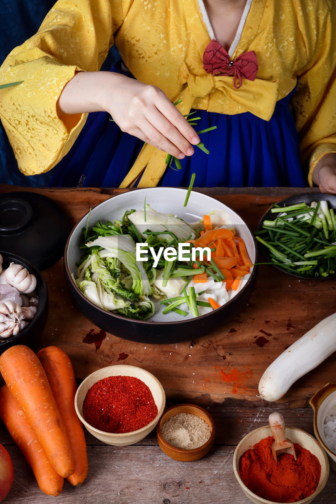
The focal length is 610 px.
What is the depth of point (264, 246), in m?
1.022
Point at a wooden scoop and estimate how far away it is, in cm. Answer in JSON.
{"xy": [280, 436], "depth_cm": 74.1}
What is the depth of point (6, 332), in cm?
82.1
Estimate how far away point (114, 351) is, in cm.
89.0
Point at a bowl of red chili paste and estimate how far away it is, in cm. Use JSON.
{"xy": [120, 404], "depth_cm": 79.9}
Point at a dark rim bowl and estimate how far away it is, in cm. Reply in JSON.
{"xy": [153, 327], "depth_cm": 82.8}
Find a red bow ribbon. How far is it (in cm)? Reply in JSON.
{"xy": [228, 66], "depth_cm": 110.0}
